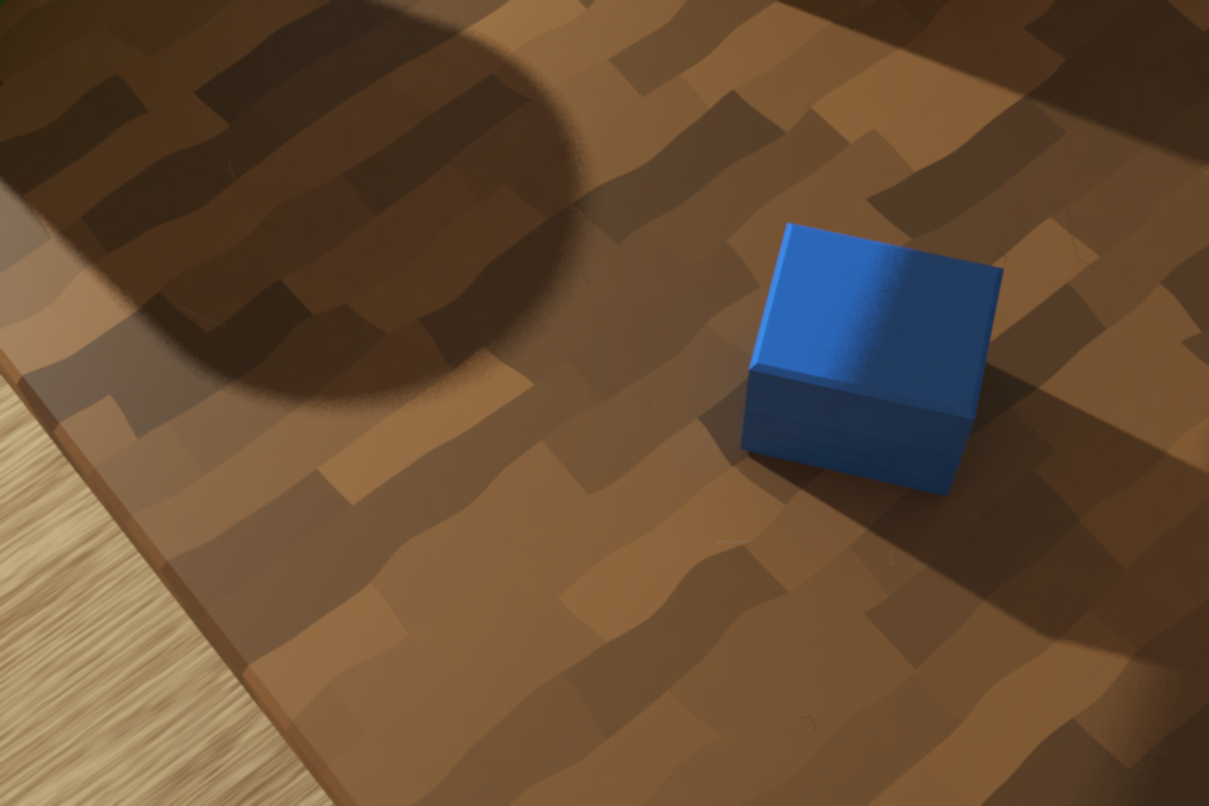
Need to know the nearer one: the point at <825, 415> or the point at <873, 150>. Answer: point at <825, 415>
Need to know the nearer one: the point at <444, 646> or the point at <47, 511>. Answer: point at <444, 646>
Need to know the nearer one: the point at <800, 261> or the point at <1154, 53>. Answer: point at <800, 261>
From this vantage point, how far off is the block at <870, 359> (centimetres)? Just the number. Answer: 36.0
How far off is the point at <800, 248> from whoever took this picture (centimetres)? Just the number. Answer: 37.2
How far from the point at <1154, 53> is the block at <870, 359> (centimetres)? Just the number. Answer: 13.2
